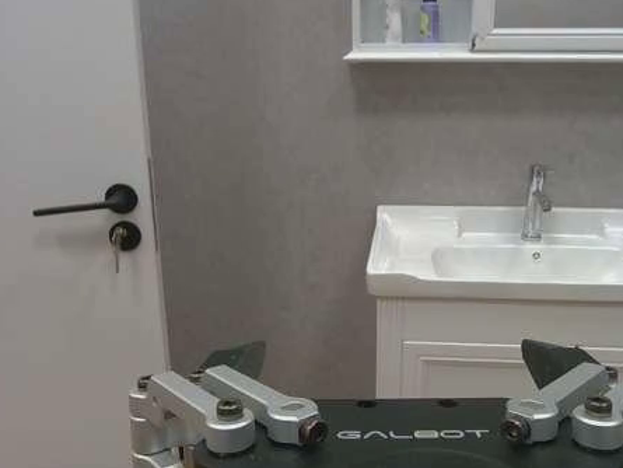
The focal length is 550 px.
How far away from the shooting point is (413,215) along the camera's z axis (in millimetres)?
1434

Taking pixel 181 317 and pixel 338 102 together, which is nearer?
pixel 338 102

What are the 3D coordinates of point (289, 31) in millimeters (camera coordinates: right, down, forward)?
(-55, -511, 1393)

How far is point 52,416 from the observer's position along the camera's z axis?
1.081m

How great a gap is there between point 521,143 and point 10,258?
1.152 m

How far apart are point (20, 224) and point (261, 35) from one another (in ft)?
2.425

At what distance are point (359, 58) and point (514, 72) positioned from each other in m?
0.401

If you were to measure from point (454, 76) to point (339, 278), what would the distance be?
621 millimetres

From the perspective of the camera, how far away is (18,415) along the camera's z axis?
42.62 inches

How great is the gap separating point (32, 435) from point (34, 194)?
1.519 ft

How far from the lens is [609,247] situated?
129.4 centimetres

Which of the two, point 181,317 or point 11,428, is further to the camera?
point 181,317

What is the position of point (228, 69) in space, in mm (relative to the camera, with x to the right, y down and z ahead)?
(-211, -426, 1443)

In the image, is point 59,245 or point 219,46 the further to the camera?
point 219,46

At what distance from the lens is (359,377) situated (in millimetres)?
1621

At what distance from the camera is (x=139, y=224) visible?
98.3 centimetres

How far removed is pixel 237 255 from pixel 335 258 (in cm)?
27.7

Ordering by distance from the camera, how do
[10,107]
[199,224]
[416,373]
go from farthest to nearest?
[199,224] > [416,373] > [10,107]

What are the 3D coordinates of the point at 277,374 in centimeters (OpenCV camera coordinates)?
(-9.7, 41.7, 166.1)

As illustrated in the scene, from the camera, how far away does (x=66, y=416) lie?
108.0 centimetres

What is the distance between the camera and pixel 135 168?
960 mm

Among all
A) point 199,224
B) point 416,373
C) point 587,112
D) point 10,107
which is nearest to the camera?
point 10,107

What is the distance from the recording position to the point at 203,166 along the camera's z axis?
1523 mm
